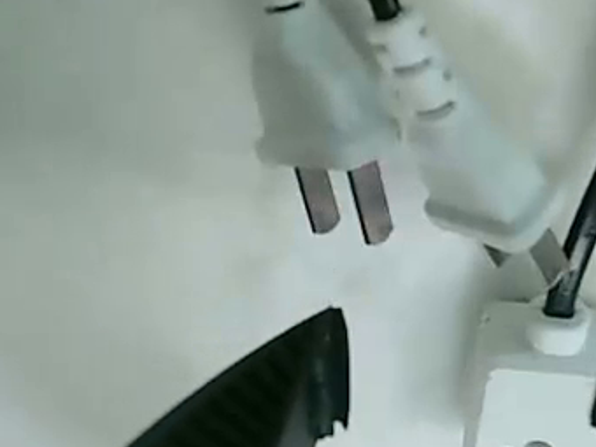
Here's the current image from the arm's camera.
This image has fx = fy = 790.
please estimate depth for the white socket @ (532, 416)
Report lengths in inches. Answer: 6 in
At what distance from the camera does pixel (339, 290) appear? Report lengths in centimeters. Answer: 16 cm
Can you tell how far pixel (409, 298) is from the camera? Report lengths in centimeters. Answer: 16 cm
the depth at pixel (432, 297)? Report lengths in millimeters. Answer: 159 mm
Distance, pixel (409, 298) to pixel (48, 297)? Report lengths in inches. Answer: 3 in
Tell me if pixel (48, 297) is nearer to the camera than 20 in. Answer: Yes
